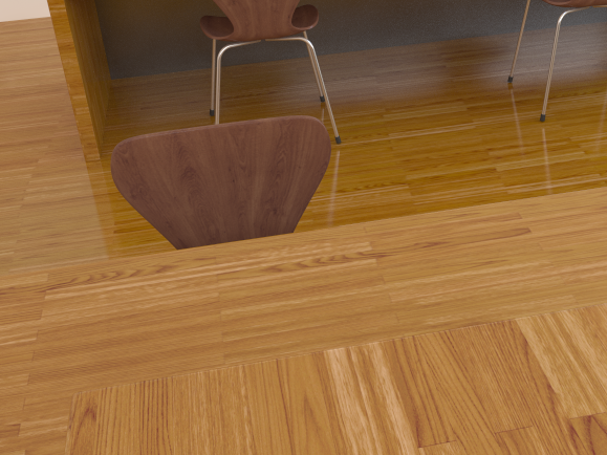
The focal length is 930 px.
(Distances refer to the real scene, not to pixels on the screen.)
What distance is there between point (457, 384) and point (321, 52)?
3.35 metres

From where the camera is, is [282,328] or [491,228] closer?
[282,328]

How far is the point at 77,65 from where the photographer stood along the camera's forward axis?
301 cm

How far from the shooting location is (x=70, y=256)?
2678mm

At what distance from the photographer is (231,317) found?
1.34 metres

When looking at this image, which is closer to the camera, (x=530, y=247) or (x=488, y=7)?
(x=530, y=247)

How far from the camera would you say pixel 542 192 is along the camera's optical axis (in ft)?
8.98

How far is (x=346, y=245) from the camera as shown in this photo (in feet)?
4.81

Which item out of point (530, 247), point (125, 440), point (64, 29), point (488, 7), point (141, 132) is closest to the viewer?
point (125, 440)

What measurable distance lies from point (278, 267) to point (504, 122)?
1.93 metres

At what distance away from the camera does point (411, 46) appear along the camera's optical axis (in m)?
3.86

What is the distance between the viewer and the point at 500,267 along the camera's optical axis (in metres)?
1.37

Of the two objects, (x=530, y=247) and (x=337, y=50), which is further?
(x=337, y=50)

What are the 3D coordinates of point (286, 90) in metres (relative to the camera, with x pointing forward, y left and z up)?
(3.56, 0.06, 0.52)

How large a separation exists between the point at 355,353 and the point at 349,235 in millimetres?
852

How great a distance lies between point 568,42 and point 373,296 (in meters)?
2.75

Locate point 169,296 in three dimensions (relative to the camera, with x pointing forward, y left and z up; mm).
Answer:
(1395, 195, -101)

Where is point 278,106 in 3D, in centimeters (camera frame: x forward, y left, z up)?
(344, 9, 45)

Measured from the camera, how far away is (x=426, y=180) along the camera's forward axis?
2.86 meters

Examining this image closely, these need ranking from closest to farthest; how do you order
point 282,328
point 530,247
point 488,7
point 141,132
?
point 282,328
point 530,247
point 141,132
point 488,7

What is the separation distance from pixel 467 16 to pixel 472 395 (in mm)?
3447

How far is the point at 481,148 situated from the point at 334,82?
80 cm

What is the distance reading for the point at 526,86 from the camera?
3.41 metres
